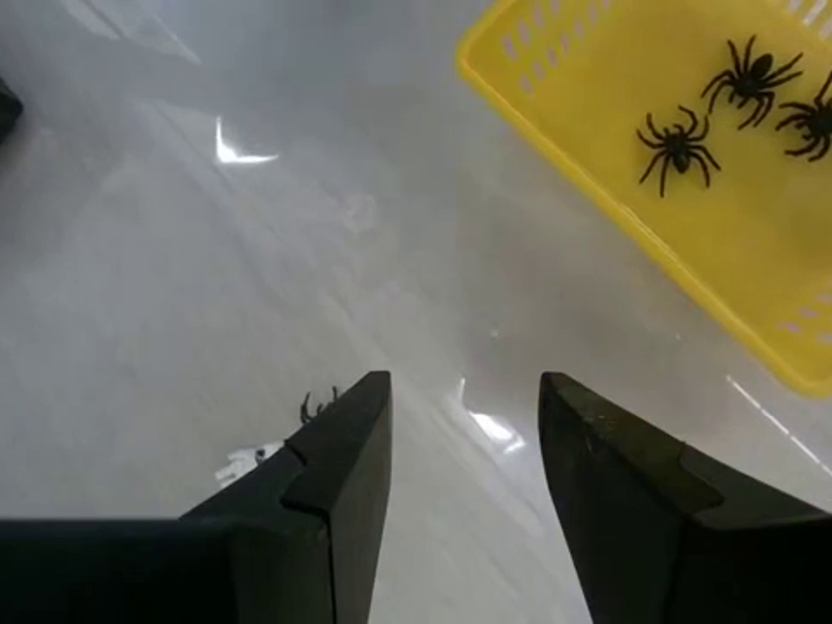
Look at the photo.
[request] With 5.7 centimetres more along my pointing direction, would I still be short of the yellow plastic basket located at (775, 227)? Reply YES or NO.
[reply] YES
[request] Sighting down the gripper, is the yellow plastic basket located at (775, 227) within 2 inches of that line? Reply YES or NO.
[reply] NO
